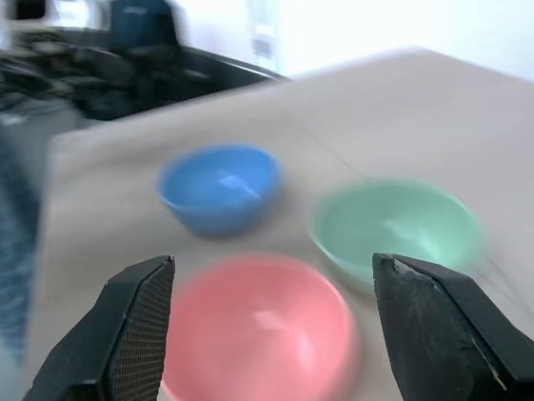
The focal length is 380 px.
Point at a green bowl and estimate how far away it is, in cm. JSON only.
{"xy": [408, 218], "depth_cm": 35.9}
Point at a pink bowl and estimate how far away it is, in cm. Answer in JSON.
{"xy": [262, 342], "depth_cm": 29.3}
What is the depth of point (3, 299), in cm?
82.3
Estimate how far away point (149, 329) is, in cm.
8.0
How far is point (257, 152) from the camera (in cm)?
44.0
